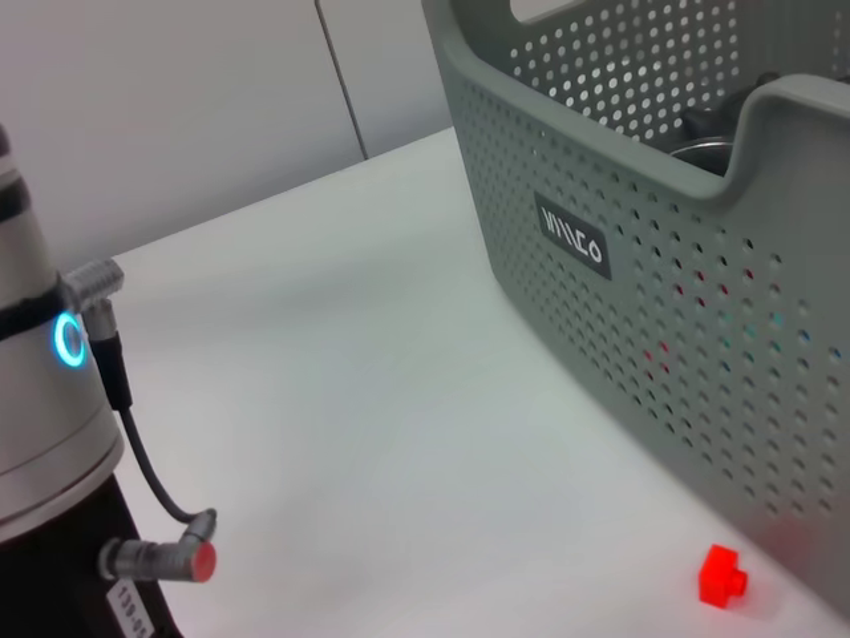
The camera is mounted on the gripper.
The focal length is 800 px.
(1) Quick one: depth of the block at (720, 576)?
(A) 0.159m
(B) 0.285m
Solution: (B) 0.285m
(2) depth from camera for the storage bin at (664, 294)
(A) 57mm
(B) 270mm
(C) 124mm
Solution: (B) 270mm
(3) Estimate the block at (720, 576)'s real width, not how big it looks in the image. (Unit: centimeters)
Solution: 1.7cm
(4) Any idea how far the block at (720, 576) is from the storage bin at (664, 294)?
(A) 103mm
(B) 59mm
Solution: (A) 103mm
